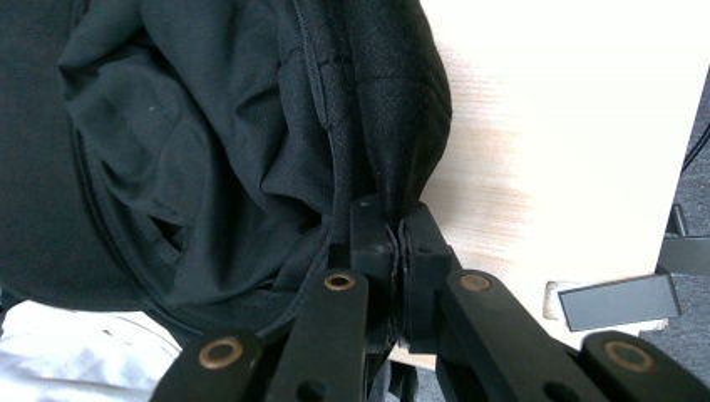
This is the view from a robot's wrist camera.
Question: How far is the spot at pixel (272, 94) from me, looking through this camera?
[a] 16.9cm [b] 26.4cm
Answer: [a]

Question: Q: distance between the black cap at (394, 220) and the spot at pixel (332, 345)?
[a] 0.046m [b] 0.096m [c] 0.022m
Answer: [a]

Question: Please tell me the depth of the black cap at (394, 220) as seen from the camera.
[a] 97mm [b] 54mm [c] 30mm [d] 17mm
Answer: [a]

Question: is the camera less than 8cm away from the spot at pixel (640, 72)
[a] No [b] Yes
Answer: [a]

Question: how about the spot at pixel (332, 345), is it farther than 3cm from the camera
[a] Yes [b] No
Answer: [a]

